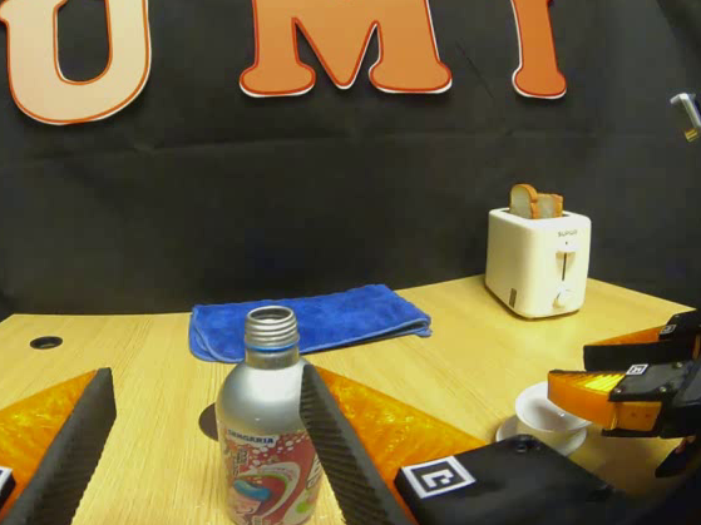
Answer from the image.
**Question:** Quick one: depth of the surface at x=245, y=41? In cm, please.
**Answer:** I'd estimate 49.3 centimeters.

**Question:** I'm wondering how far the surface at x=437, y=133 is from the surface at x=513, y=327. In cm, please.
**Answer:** Approximately 37.0 centimeters.

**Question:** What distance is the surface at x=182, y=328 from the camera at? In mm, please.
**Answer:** The depth is 568 millimeters.

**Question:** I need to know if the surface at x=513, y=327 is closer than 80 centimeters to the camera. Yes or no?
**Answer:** Yes

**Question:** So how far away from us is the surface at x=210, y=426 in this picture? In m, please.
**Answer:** 0.348 meters from the camera.

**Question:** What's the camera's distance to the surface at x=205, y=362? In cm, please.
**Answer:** 47.1 centimeters, roughly.

